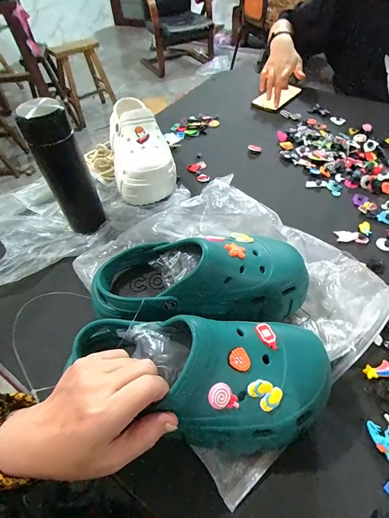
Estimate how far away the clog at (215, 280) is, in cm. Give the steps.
Edges: (93, 278), (309, 280)
Physical span ≈ 26.2 cm
Span in pixels = √((309 - 93)² + (280 - 278)²) = 216 px
Focal length ≈ 280 px
Distance = focal length × physical span / span in pixels = 280 × 26.2 / 216 = 34.0 cm
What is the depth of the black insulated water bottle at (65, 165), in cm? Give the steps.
Edges: (30, 100), (96, 231)
Physical span ≈ 21.9 cm
Span in pixels = √((96 - 30)² + (231 - 100)²) = 147 px
Distance = focal length × physical span / span in pixels = 280 × 21.9 / 147 = 41.7 cm
